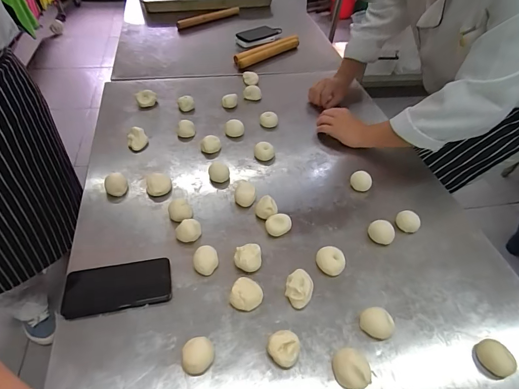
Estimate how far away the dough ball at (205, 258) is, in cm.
57.8
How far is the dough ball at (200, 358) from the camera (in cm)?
47.2
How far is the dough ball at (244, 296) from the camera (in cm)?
53.7
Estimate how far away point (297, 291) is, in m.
0.531
